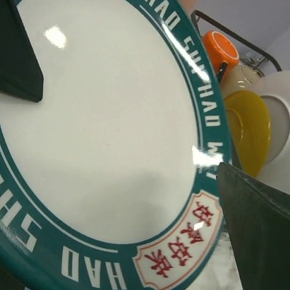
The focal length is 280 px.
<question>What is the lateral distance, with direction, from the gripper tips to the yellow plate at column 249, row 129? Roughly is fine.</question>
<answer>Best guess: 14 cm right.</answer>
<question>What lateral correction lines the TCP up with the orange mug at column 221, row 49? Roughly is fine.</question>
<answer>Best guess: 14 cm right.</answer>
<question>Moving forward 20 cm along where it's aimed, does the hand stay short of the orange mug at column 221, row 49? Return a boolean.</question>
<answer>True</answer>
